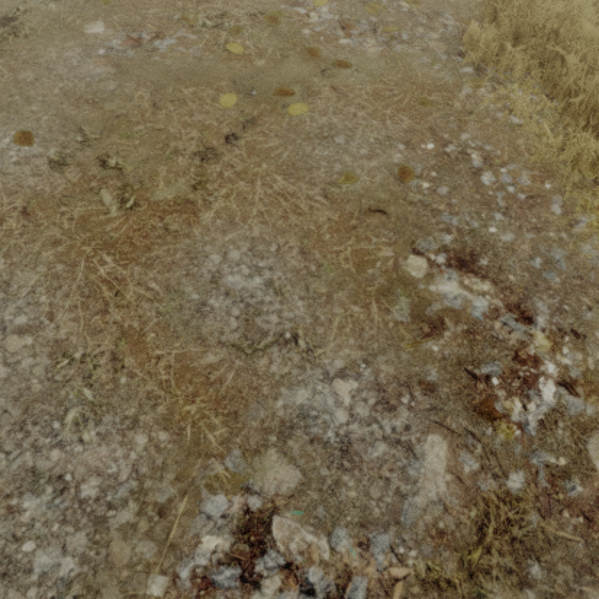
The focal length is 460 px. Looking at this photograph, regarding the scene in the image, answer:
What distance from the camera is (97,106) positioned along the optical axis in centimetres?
293

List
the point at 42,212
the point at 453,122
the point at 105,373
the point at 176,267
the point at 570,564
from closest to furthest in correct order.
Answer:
the point at 570,564
the point at 105,373
the point at 176,267
the point at 42,212
the point at 453,122

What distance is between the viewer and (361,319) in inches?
86.6

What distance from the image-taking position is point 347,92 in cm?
311

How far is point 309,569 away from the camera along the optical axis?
65.9 inches

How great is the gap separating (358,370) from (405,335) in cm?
29

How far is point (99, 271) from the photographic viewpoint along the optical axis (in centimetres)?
231

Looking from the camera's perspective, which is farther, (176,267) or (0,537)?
(176,267)

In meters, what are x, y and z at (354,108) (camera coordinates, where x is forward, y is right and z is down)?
(3.02, 0.38, -1.27)

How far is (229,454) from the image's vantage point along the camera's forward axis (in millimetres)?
1877

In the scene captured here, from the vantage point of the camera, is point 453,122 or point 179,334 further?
point 453,122

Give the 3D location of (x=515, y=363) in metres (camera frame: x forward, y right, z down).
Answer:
(2.09, 1.02, 0.30)

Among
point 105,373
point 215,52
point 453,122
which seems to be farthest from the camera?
point 215,52

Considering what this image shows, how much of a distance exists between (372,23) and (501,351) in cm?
283

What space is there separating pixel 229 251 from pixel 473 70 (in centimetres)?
237

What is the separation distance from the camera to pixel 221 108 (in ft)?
9.74

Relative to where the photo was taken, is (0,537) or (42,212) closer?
(0,537)

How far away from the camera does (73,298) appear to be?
2.23m

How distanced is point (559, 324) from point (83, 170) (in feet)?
8.66

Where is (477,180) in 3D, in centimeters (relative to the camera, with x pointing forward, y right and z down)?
(271, 109, -72)

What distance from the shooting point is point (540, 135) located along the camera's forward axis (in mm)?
2945

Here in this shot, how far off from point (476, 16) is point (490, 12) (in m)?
0.18

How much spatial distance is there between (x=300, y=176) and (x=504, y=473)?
1850 mm
